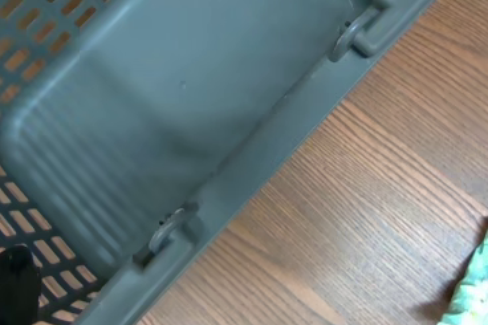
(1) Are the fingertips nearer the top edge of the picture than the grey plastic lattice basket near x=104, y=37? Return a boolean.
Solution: False.
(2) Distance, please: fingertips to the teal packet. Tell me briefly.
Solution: Something like 0.333 meters.
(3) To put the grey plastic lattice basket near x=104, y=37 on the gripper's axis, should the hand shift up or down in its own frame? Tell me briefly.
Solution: Move the gripper down.
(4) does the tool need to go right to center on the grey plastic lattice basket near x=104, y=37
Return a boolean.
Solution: false
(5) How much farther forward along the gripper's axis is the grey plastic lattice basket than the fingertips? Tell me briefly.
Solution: Something like 0.370 meters.
